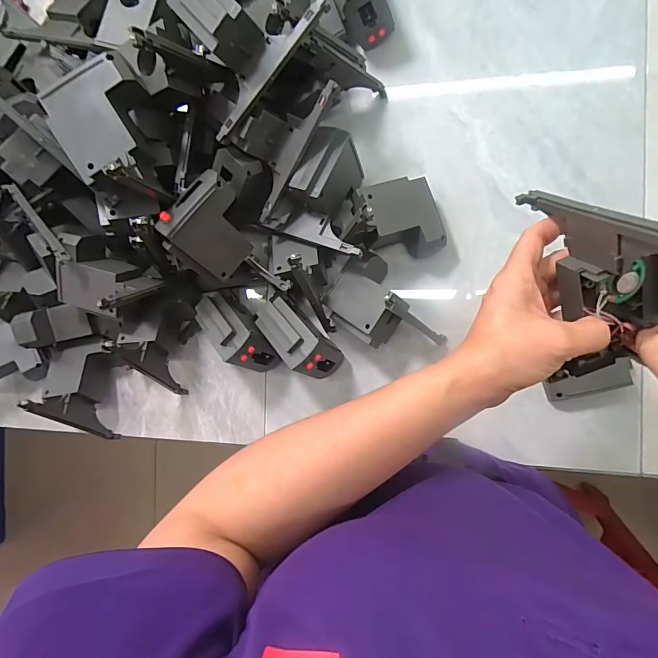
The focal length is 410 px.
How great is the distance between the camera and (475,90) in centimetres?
45.1

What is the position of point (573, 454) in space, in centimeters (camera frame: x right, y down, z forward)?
(25.4, 13.1, 42.4)

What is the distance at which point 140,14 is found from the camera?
0.401 meters

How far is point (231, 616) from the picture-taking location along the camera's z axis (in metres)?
0.185

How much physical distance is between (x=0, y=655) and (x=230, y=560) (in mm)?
100

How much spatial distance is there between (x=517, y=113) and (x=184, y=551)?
1.641 feet

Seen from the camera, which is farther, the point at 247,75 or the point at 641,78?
the point at 641,78

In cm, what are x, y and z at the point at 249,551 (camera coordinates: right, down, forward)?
(-4.9, 13.7, 25.1)

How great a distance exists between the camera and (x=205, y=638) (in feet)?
0.558

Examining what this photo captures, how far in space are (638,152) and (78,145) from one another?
529 mm

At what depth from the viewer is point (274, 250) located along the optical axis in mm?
432

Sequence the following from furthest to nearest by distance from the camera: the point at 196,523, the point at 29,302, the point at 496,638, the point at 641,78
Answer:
the point at 29,302
the point at 641,78
the point at 196,523
the point at 496,638

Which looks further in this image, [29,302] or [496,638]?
[29,302]

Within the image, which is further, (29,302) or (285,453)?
(29,302)

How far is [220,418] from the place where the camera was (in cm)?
50.0

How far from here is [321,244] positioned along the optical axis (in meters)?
0.407

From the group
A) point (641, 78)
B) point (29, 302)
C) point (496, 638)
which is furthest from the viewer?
point (29, 302)

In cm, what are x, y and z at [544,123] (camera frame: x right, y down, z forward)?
(22.9, -21.8, 43.5)

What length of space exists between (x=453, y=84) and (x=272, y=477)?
0.453 metres

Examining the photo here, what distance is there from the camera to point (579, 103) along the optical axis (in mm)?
430

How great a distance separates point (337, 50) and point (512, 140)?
20.6 centimetres

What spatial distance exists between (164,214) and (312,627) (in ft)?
1.109

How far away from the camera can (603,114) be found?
427 millimetres
